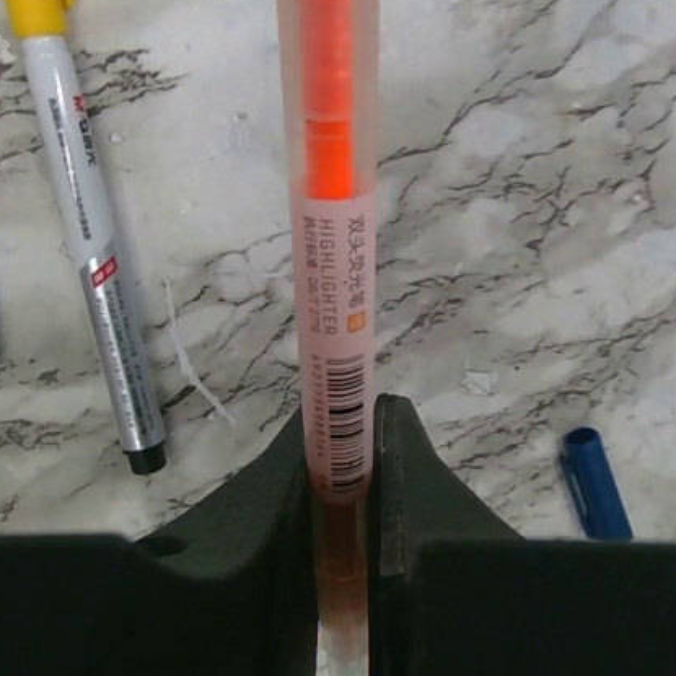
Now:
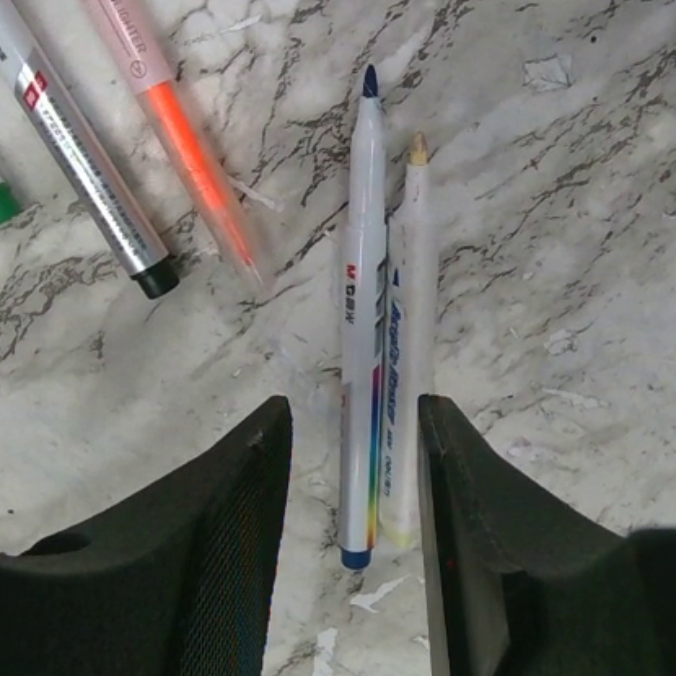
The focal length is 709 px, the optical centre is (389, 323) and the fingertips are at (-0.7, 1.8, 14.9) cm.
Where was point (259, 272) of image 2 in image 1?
[201, 477]
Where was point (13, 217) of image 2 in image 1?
out of view
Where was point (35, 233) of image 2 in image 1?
out of view
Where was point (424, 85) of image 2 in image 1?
[391, 364]
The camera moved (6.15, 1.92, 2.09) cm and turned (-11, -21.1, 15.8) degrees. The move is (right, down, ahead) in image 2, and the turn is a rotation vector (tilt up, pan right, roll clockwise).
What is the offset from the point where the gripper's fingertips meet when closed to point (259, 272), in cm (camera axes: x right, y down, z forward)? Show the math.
In image 1: (201, 477)
Lens distortion: small
Without the rotation = (201, 477) rotated by (11, 21.1, -15.8) degrees = (494, 345)
Parallax in x = 494 - 259 = 235 px
Pixels from centre = 494 - 389 = 105 px
Depth = (focal length × move right - pixels from centre × move ahead) / parallax = (709 × 6.15 - 105 × 2.09) / 235 = (4360.35 - 219.45) / 235 = 4140.9 / 235 = 17.6 cm
Right of the camera = (x - centre x) × depth / focal length = (259 - 389) × 17.6 / 709 = -3.2 cm
Down from the camera = (y - centre y) × depth / focal length = (272 - 323) × 17.6 / 709 = -1.3 cm
From the fingertips = (right, down, depth) - fingertips = (-3.2, -1.3, 17.6) - (-0.7, 1.8, 14.9) = (-2.5, -3.1, 2.7) cm
Between the fingers? no
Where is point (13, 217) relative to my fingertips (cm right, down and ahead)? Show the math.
In image 1: out of view, so can't triangulate
Depth ≈ 16.4 cm
Right of the camera = (x - centre x) × depth / focal length = (13 - 389) × 16.4 / 709 = -8.7 cm
Down from the camera = (y - centre y) × depth / focal length = (217 - 323) × 16.4 / 709 = -2.5 cm
From the fingertips = (right, down, depth) - fingertips = (-8.7, -2.5, 16.4) - (-0.7, 1.8, 14.9) = (-8.0, -4.3, 1.5) cm
Between the fingers? no
